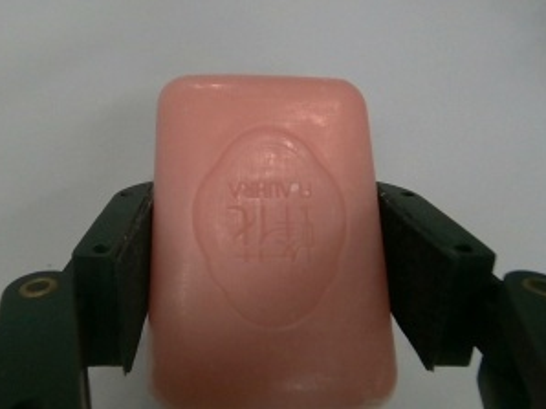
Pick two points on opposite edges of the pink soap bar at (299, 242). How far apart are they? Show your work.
Real span ≈ 4.6 cm
Edges: (154, 242), (380, 242)
Apparent span = 380 - 154 = 226 px
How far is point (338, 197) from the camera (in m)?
0.079
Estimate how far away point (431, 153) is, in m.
0.145
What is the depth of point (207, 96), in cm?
8.2
